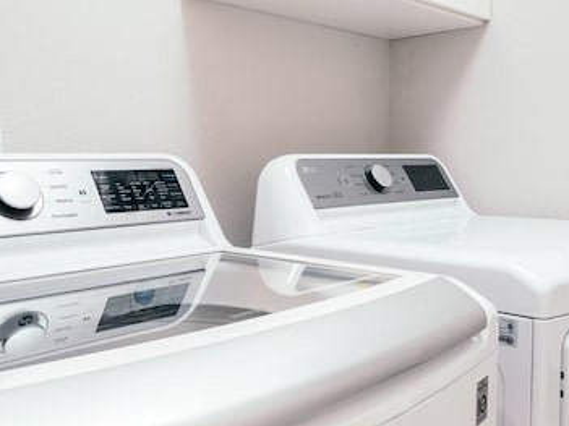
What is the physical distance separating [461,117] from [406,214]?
0.44 metres

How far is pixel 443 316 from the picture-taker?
692mm

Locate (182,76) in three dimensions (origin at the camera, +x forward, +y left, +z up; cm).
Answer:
(140, 23, 30)

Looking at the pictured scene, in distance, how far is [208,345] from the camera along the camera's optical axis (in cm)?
53

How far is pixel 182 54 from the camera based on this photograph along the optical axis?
140cm

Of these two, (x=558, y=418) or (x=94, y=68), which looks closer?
(x=558, y=418)

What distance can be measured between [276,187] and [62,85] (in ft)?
1.52

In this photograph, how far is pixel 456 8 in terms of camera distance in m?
1.56

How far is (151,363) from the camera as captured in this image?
49 cm

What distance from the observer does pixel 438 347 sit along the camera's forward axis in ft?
2.15

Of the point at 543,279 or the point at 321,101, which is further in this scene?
the point at 321,101

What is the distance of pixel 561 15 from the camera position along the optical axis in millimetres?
1548

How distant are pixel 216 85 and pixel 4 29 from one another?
1.58 feet

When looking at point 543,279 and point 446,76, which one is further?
point 446,76

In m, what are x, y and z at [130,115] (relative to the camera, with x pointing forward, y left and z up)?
(1.32, 0.32, 0.20)

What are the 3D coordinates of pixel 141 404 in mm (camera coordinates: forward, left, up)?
(440, 99, -133)

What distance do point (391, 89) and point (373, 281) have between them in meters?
1.25

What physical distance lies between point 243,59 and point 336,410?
44.2 inches

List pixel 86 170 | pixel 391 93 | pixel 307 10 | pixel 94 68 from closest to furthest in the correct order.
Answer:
pixel 86 170 → pixel 94 68 → pixel 307 10 → pixel 391 93

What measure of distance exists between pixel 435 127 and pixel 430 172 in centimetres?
23

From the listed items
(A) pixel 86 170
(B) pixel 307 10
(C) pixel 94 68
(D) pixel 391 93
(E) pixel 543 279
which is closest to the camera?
(E) pixel 543 279

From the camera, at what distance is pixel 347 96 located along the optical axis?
1816 mm

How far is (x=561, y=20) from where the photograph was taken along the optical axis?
1547 mm
